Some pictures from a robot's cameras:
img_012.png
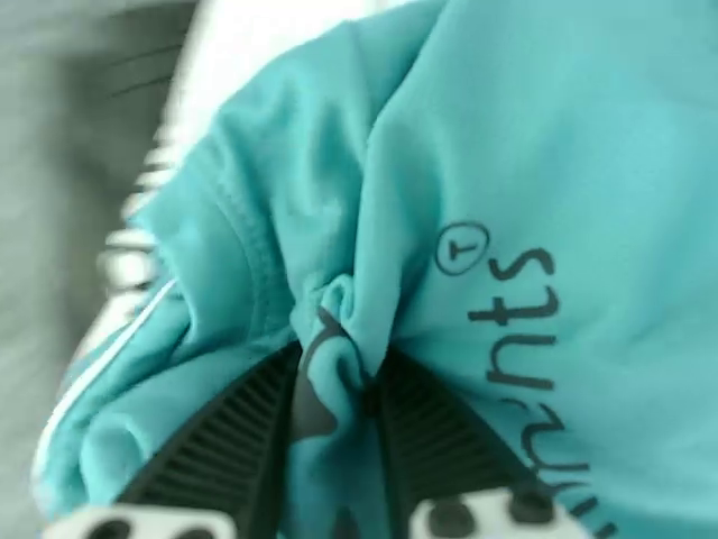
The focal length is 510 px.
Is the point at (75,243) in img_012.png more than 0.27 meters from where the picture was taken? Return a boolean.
False
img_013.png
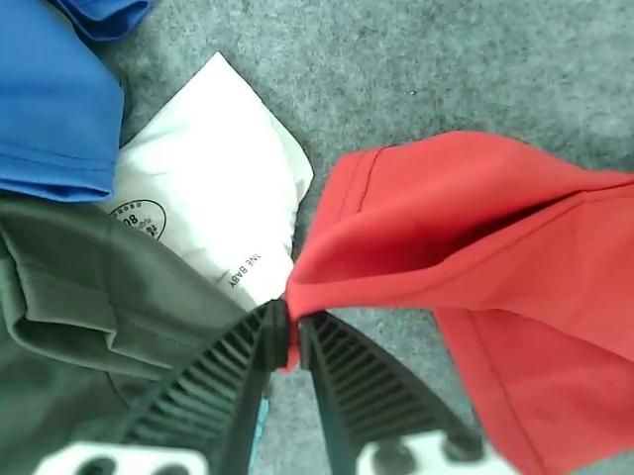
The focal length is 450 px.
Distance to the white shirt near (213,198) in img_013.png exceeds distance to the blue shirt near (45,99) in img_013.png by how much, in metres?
0.04 meters
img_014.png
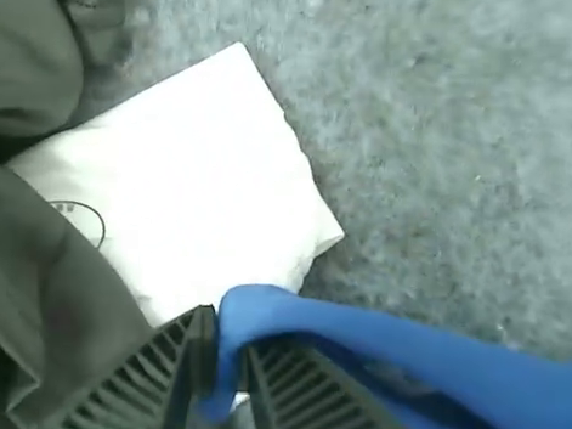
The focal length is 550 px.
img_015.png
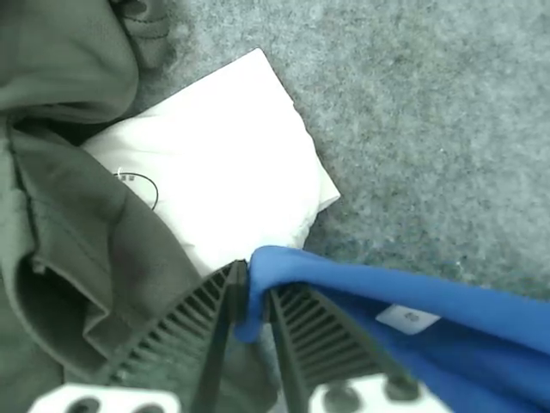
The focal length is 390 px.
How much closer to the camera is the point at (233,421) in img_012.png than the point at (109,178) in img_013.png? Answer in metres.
0.05 meters
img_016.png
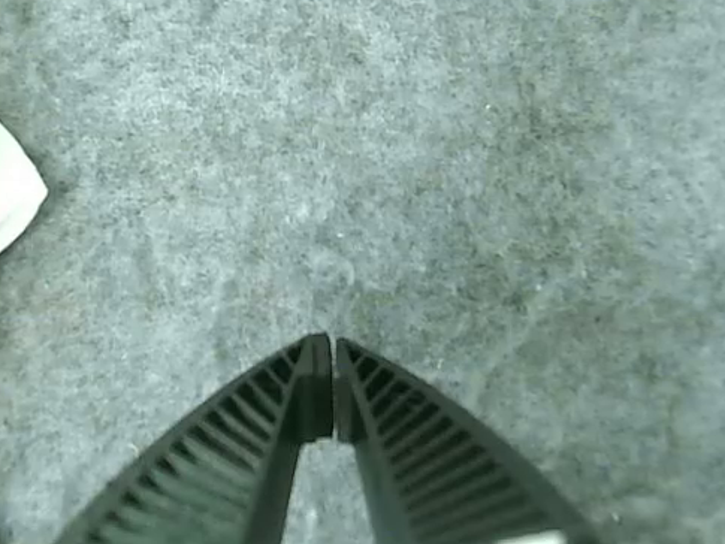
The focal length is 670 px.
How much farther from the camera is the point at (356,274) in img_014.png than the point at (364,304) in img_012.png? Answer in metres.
0.06 meters
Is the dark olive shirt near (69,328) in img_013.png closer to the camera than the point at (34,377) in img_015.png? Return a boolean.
False
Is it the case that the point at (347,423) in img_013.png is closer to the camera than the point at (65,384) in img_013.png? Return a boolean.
True
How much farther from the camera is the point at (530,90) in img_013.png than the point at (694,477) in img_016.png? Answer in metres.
0.04 meters
